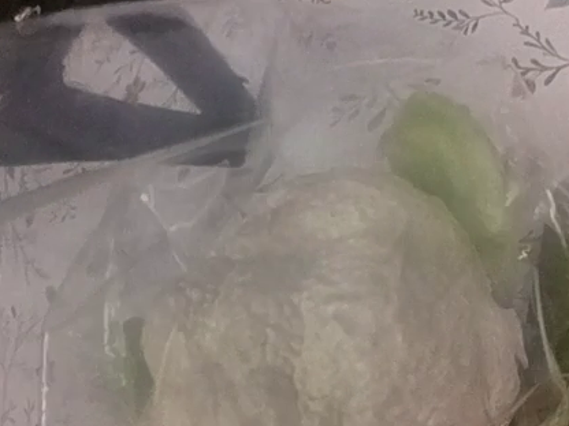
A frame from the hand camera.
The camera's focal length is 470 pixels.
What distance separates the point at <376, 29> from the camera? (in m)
0.192
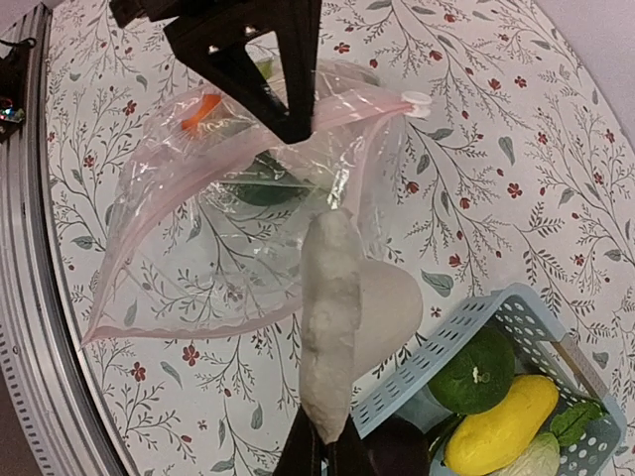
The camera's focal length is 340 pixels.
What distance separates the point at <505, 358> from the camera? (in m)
0.222
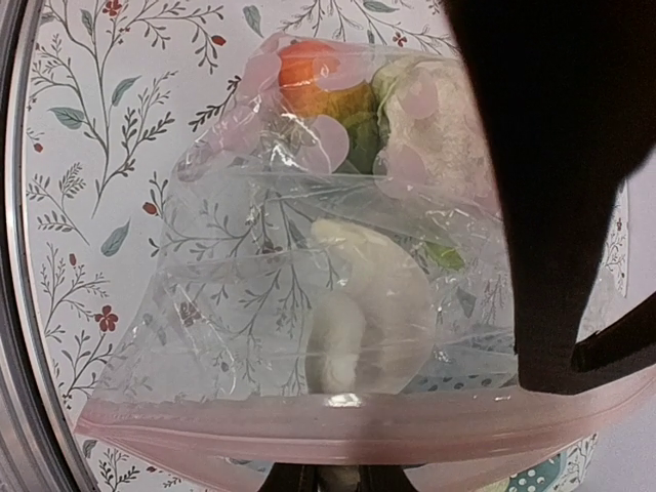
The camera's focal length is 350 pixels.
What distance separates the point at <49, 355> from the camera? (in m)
0.197
